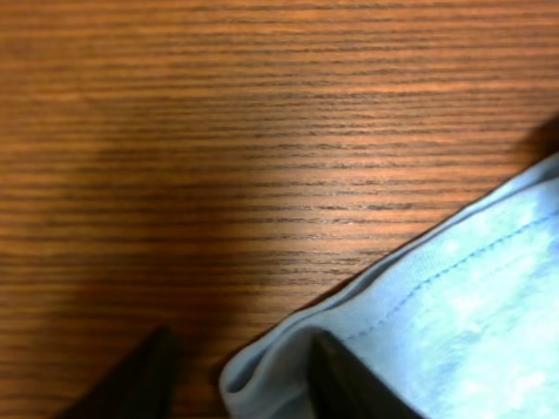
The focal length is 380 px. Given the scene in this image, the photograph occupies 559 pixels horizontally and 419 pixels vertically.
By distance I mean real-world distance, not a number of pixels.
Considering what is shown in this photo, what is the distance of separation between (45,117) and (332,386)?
0.10m

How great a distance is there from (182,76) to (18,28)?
0.158 ft

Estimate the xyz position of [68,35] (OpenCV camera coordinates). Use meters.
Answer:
(-0.059, -0.048, 0.101)

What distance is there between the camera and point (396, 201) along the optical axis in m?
0.11

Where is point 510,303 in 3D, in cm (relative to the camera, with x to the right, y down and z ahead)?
(6.2, 2.5, 10.7)

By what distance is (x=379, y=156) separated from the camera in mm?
107

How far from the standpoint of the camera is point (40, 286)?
9.7cm

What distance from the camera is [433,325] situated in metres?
0.10

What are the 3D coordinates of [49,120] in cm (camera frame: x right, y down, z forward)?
(-6.3, -2.5, 9.9)

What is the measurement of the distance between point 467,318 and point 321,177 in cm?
5.4

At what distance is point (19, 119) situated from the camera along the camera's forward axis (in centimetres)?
9.8

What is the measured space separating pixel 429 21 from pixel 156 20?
2.98 inches

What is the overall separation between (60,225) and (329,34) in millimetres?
90

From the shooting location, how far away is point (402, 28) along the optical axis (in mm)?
109

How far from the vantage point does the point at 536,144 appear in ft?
0.36

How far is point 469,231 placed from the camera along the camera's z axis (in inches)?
4.21

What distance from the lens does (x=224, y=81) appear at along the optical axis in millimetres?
104
